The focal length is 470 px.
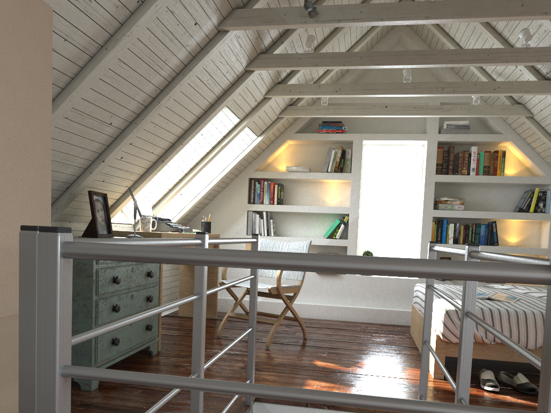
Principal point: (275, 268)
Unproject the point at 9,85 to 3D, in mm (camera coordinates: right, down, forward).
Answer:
(-783, -539, 1396)

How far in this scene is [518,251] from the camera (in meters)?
4.42

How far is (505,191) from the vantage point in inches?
181

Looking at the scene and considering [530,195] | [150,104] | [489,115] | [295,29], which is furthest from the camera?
[530,195]

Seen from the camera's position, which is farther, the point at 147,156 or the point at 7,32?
the point at 147,156

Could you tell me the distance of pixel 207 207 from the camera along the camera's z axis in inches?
194

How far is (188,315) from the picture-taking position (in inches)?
178

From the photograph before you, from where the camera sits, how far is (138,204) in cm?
386

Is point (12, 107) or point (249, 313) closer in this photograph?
point (12, 107)

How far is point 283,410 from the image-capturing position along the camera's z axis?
238 centimetres

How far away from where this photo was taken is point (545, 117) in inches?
147

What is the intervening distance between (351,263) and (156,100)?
91.0 inches

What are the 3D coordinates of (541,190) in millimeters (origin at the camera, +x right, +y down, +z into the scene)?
(2456, -716, 4377)

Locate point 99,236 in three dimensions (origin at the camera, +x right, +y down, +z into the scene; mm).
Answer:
(-971, -174, 2609)

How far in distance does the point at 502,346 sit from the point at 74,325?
7.82 feet

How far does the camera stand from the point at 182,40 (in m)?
2.32

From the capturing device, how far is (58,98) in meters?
2.02

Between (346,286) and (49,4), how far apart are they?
360cm

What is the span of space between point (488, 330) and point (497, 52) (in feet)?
7.57

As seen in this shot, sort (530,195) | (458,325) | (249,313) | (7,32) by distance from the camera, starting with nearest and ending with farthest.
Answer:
(7,32), (249,313), (458,325), (530,195)

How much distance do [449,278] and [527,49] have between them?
280 cm

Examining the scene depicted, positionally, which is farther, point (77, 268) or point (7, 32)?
point (77, 268)

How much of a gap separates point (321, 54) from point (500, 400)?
2.26 metres
